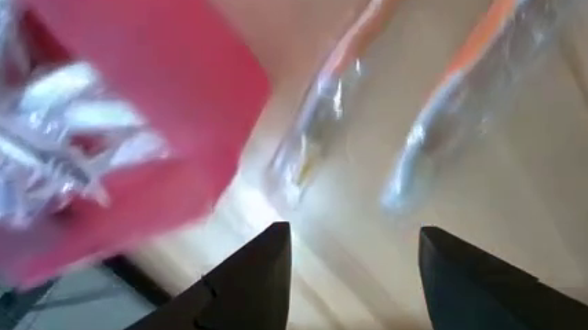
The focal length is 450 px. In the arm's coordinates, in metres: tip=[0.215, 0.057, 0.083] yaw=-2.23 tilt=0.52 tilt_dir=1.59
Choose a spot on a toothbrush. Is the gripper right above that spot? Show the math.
Toothbrush: at (303, 146)
Spot straight below the gripper: (429, 96)
Gap right in the picture ≈ -0.055 m
Gap up in the picture ≈ -0.041 m
Picture right, in the arm's axes = (cos(yaw), sin(yaw)) = (cos(-2.23), sin(-2.23)) = (-0.612, -0.790)
Picture up, in the arm's axes = (-sin(yaw), cos(yaw)) = (0.790, -0.612)
Move = gap right · picture right + gap up · picture up = -0.055 · (-0.612, -0.790) + (-0.041) · (0.790, -0.612) = (0.001, 0.069) m
New position = tip + move = (0.215, 0.057) + (0.001, 0.069) = (0.216, 0.126) m
Length of the move = √(0.001² + 0.069²) = 0.069 m
Lined up (within 0.02 m)? 0.069 ≥ 0.02, so no
